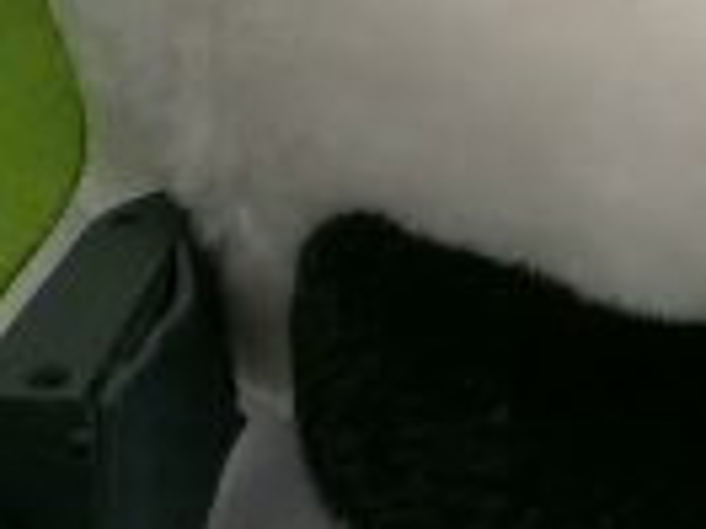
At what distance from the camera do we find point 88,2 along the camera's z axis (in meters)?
0.092

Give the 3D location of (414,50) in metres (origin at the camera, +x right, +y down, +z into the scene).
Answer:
(0.005, -0.018, 0.095)

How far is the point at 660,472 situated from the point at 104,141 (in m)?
0.053

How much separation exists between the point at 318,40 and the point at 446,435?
3.5 centimetres

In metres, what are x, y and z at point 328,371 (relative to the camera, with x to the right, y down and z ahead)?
(-0.002, 0.008, 0.089)

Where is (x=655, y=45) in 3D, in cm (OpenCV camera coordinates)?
(2.4, -1.8, 9.1)

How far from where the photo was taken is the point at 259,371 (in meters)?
0.095

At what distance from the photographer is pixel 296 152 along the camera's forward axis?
0.093 m

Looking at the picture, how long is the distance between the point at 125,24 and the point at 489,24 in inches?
1.13

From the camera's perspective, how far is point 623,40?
3.58 inches

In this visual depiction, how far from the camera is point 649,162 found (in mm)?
93

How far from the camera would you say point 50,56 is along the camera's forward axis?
0.308ft

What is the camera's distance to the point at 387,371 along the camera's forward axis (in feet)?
0.299

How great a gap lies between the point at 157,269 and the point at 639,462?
39 millimetres

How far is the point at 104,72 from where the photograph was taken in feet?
0.309

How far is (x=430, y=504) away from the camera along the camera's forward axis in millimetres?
101
